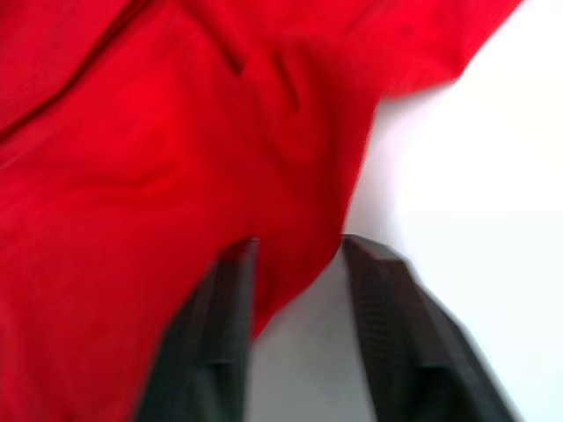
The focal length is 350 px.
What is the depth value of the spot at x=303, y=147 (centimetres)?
~10.0 cm
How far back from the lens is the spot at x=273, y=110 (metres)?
~0.105 m
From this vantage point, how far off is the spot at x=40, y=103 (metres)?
~0.128 m
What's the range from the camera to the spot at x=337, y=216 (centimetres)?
~9.7 cm
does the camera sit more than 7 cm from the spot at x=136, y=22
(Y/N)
Y
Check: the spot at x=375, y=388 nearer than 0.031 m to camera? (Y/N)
N
